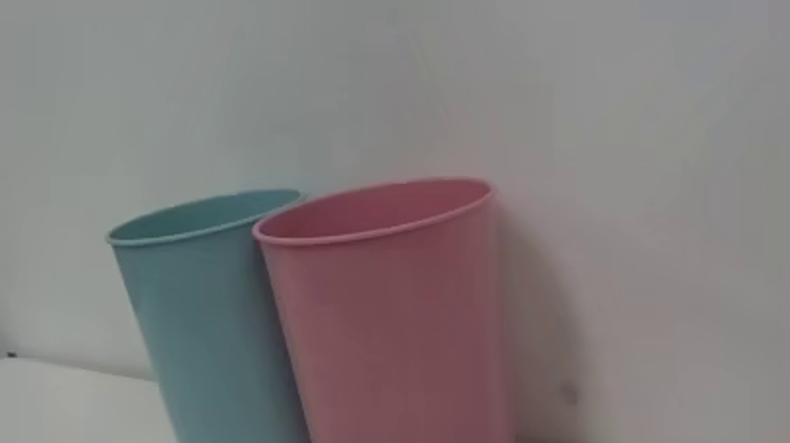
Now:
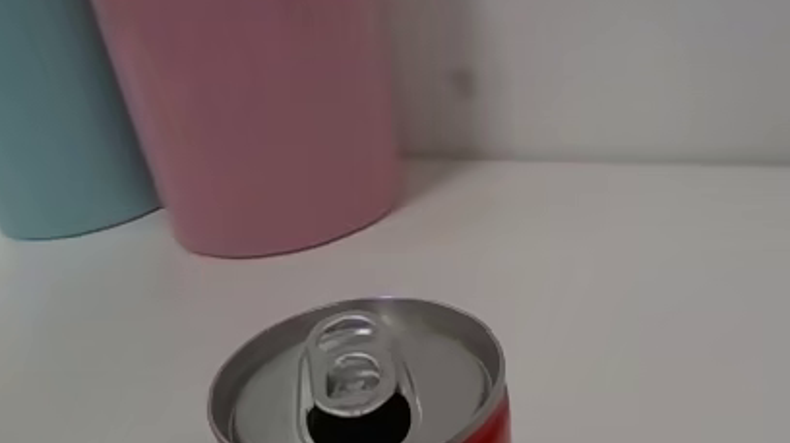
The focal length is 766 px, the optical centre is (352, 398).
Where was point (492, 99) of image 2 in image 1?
[595, 409]
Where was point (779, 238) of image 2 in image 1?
out of view
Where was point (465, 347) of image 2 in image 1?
out of view
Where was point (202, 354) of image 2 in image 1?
out of view
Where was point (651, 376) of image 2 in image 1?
out of view
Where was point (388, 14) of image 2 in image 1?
[510, 338]
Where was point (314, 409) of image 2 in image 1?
out of view
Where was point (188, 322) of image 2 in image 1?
out of view
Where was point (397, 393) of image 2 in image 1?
out of view
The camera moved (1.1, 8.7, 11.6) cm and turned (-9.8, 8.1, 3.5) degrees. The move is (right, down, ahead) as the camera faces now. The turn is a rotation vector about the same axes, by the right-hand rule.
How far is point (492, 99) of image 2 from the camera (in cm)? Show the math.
In image 1: (595, 409)
Lens distortion: small
With the camera's turn undone = (595, 409) rotated by (9.8, -8.1, -3.5) degrees = (479, 267)
Shift in y = 267 - 99 = 168 px
Pixels from centre = 267 - 398 = -131 px
Depth = (focal length * move down - pixels from centre * move ahead) / shift = (766 * 8.7 - (-131) * 11.6) / 168 = (6664.2 - (-1519.6)) / 168 = 8183.8 / 168 = 48.7 cm
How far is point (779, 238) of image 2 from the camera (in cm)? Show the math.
In image 1: out of view, so can't triangulate
Depth by eye: about 35.4 cm
